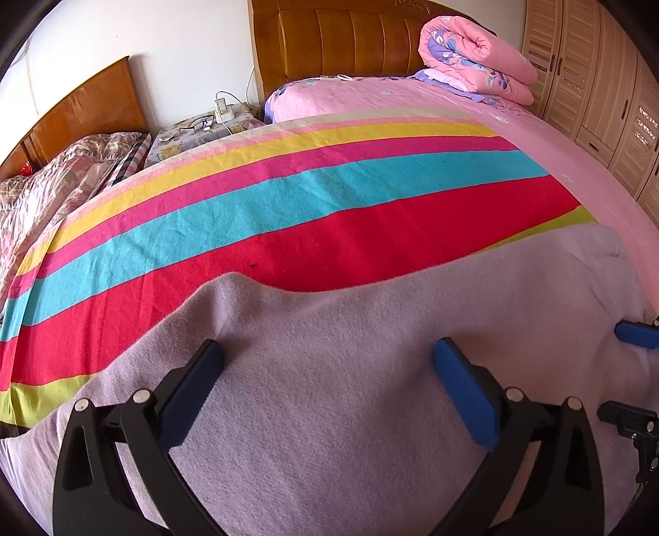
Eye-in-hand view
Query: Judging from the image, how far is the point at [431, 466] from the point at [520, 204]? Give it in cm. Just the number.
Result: 23.8
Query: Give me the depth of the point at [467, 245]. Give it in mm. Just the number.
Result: 158
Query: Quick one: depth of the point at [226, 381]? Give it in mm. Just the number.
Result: 96
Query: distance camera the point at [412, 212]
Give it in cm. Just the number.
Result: 17.8
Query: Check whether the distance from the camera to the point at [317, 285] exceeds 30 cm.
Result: No.
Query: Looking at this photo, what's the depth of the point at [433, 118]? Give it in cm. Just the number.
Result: 31.0
